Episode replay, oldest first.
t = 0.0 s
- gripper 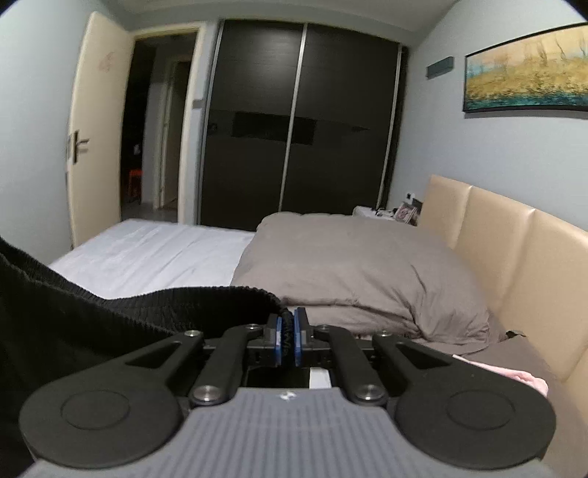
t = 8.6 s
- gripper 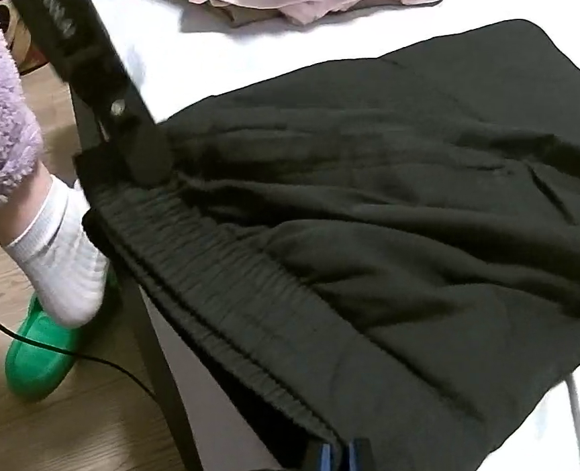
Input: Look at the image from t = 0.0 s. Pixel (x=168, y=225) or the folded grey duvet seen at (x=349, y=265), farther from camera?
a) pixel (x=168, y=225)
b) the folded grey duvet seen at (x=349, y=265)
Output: a
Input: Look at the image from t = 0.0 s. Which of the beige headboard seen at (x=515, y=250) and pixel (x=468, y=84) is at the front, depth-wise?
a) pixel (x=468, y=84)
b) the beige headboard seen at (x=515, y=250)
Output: b
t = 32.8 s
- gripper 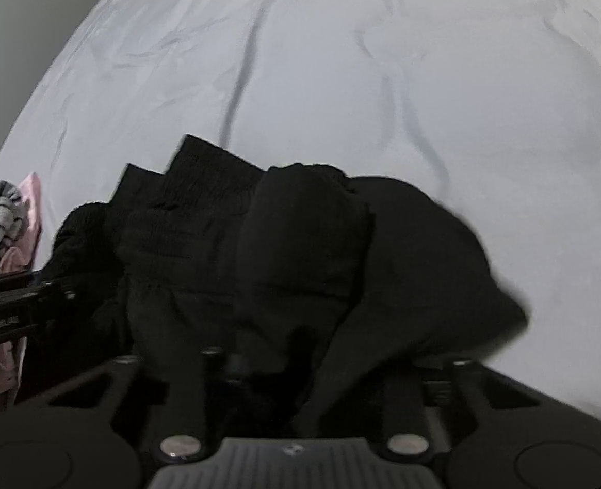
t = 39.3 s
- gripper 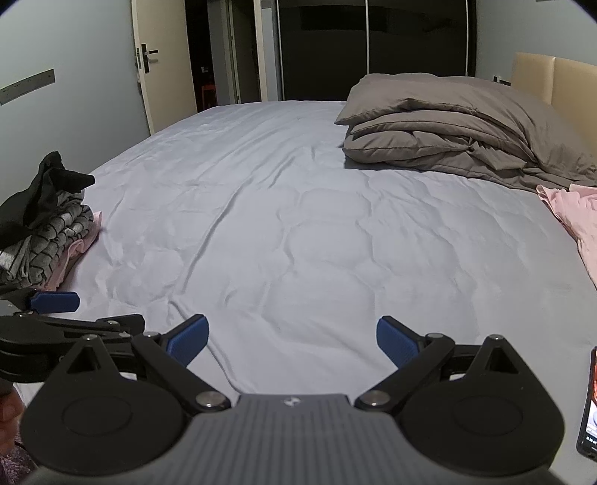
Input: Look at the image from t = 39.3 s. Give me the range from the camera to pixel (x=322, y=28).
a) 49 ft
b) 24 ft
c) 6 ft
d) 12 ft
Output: c
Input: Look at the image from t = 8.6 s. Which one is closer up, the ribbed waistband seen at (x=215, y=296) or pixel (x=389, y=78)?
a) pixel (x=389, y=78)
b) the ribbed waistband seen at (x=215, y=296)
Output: b
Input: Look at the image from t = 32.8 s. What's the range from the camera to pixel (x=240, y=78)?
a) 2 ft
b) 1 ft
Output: b
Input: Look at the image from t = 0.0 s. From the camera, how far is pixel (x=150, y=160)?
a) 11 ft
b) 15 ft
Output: a
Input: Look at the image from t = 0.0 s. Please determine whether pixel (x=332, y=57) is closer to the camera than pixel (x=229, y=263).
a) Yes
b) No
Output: b
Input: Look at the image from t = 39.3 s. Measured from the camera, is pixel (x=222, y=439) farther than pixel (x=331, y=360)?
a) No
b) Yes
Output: a
